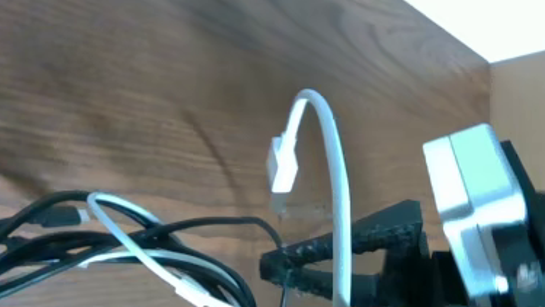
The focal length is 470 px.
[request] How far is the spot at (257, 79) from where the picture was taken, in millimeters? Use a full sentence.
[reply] The camera sees the spot at (257, 79) at a depth of 461 mm.
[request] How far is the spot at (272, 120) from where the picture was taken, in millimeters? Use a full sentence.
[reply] The camera sees the spot at (272, 120) at a depth of 469 mm.
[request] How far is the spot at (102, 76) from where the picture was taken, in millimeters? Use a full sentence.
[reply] The camera sees the spot at (102, 76) at a depth of 359 mm.
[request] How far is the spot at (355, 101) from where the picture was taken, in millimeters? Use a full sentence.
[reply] The camera sees the spot at (355, 101) at a depth of 566 mm.
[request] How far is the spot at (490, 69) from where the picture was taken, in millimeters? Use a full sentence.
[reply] The camera sees the spot at (490, 69) at a depth of 873 mm.
